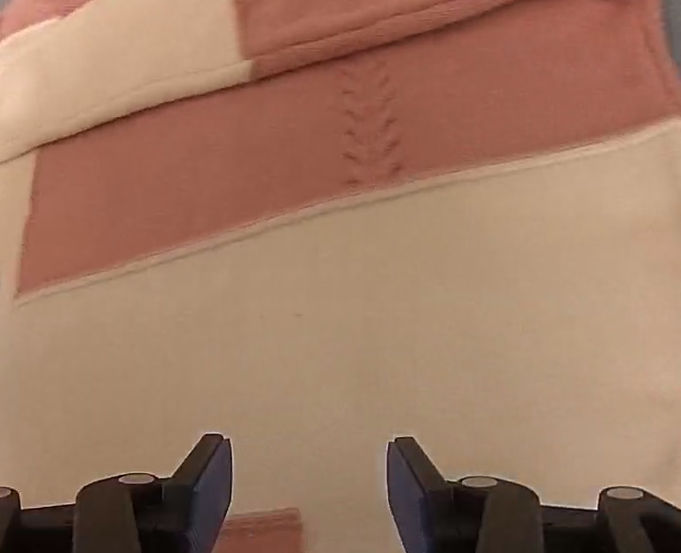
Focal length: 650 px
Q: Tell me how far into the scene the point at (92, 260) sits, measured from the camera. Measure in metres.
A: about 0.265 metres
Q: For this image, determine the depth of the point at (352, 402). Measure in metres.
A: about 0.200 metres
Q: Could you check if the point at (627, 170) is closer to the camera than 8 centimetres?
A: nope
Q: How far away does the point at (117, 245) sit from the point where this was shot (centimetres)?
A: about 26.3 centimetres
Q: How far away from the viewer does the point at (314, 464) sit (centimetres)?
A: about 19.5 centimetres
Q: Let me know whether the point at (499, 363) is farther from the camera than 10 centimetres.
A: yep
